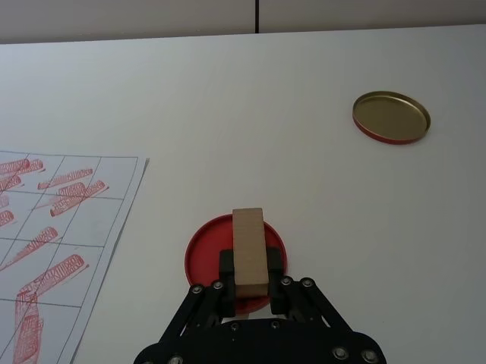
1. open gripper how much for the stamp near (248, 235)?
1.8 cm.
2. depth of the stamp near (248, 235)
16.8 cm.
3. Along its longest axis, how long is the stamp near (248, 235)?
4.9 cm.
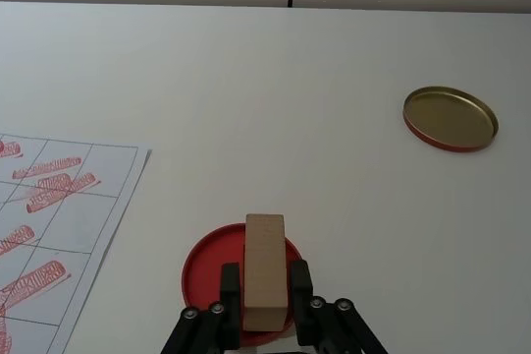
4. depth of the brass-coloured lid near (449, 117)
29.1 cm.
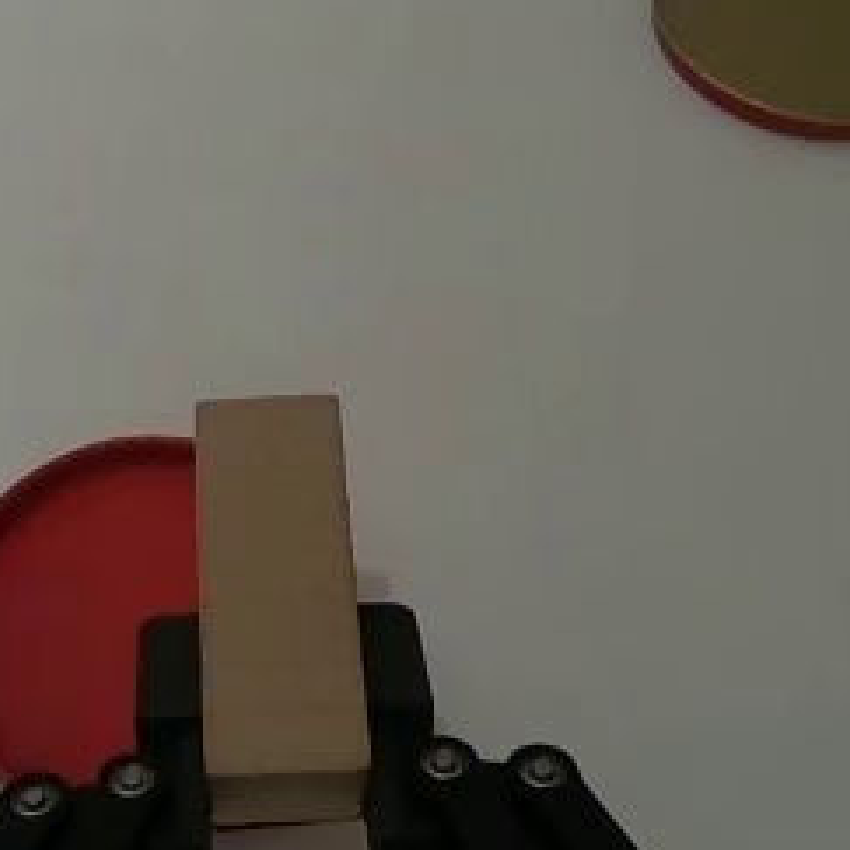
5. depth of the stamp near (278, 592)
16.4 cm.
